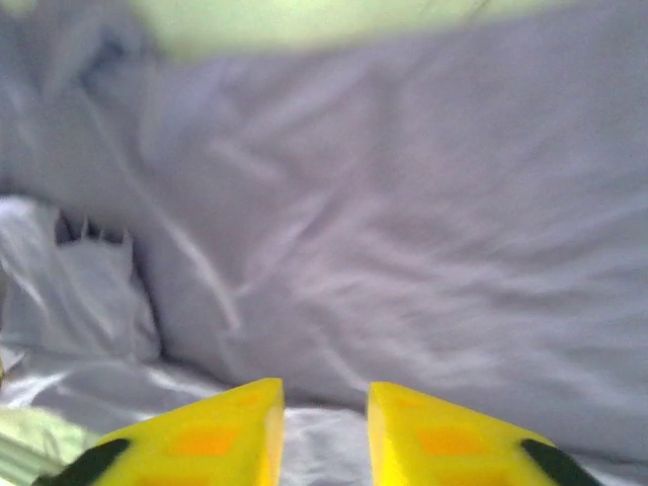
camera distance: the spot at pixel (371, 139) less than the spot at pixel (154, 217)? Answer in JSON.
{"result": true}
